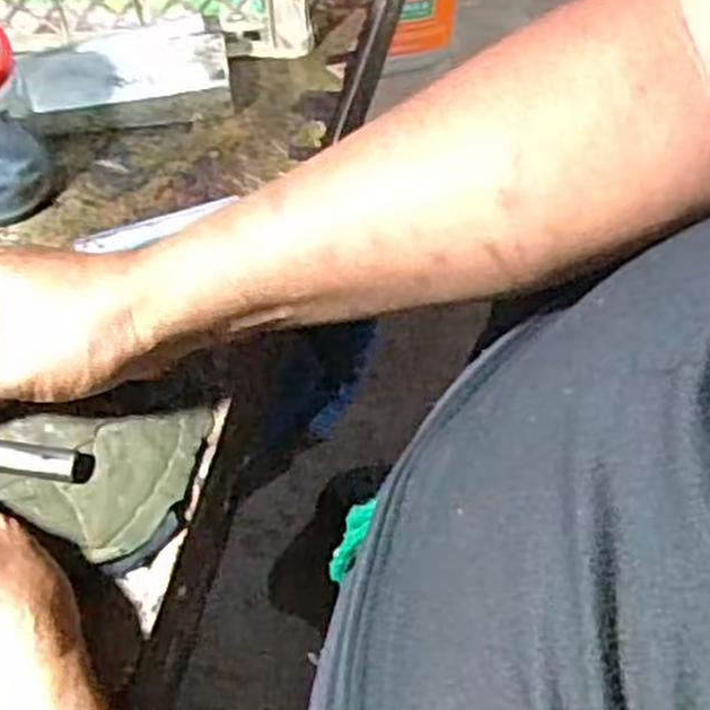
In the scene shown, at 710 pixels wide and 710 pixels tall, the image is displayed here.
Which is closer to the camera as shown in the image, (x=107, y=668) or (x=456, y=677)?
(x=456, y=677)

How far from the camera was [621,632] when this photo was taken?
0.232 meters

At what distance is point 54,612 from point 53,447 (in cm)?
10.0

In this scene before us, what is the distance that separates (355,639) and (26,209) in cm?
30.1

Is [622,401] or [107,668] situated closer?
[622,401]

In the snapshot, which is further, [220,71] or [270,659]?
[270,659]

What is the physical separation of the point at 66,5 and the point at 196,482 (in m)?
0.318

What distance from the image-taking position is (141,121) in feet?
1.741

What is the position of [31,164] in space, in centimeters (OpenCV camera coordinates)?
(-17.4, -10.3, 48.3)

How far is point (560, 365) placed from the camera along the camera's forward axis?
304mm

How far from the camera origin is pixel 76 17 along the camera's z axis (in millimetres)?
551

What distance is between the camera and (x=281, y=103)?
55.3cm

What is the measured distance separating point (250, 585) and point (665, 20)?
29.23 inches

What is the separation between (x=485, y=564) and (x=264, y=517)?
2.405ft

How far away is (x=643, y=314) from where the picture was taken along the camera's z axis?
296mm

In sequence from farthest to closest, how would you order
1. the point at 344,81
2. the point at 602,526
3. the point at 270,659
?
1. the point at 270,659
2. the point at 344,81
3. the point at 602,526

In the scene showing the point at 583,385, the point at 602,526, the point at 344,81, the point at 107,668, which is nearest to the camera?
the point at 602,526

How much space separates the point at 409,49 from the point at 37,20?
34.30 inches

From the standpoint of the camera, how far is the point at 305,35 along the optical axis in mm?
566

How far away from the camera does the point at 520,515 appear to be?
10.71 inches

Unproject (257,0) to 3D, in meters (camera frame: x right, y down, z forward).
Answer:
(-0.059, -0.212, 0.550)

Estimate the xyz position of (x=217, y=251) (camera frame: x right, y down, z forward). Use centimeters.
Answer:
(-5.5, -4.2, 36.4)

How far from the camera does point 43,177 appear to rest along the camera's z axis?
50.2 cm
